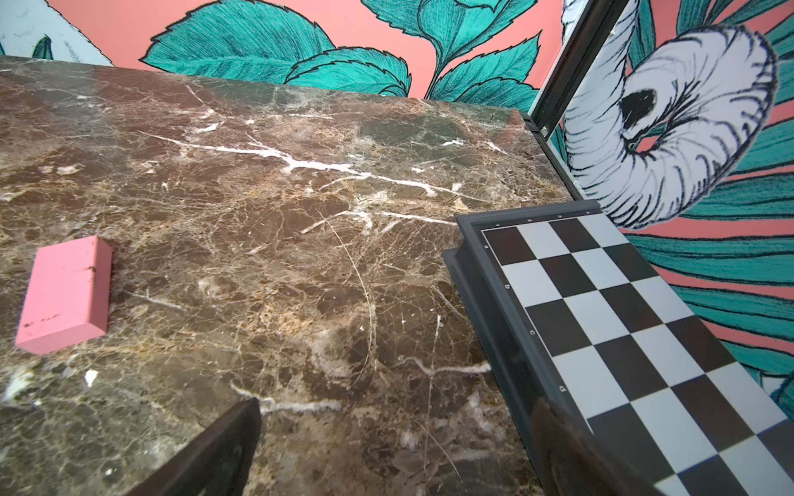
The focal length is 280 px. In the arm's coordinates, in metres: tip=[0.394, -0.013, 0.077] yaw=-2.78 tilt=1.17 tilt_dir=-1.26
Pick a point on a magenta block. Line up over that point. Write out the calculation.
Magenta block: pixel (64, 311)
Going straight down, the gripper lands at: (378, 445)
Error right in the picture: about -0.171 m
Error up in the picture: about 0.050 m
Picture right, in the arm's axes = (cos(yaw), sin(yaw)) = (cos(-2.78), sin(-2.78)) = (-0.935, -0.354)
Picture up, in the arm's axes = (-sin(yaw), cos(yaw)) = (0.354, -0.935)
Move = error right * picture right + error up * picture up = -0.171 * (-0.935, -0.354) + 0.050 * (0.354, -0.935) = (0.178, 0.014) m
New position = tip + move = (0.394, -0.013) + (0.178, 0.014) = (0.572, 0.001) m
Length of the move = sqrt(0.178^2 + 0.014^2) = 0.179 m
Lined up already (within 0.02 m)? 0.179 >= 0.02, so no
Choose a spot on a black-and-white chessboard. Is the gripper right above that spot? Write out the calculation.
Black-and-white chessboard: pixel (624, 357)
Going straight down, the gripper lands at: (378, 445)
Error right in the picture: about 0.128 m
Error up in the picture: about 0.036 m
Picture right, in the arm's axes = (cos(yaw), sin(yaw)) = (cos(-2.78), sin(-2.78)) = (-0.935, -0.354)
Picture up, in the arm's axes = (-sin(yaw), cos(yaw)) = (0.354, -0.935)
Move = error right * picture right + error up * picture up = 0.128 * (-0.935, -0.354) + 0.036 * (0.354, -0.935) = (-0.107, -0.079) m
New position = tip + move = (0.394, -0.013) + (-0.107, -0.079) = (0.287, -0.092) m
Length of the move = sqrt((-0.107)^2 + (-0.079)^2) = 0.133 m
Lined up (within 0.02 m)? 0.133 >= 0.02, so no
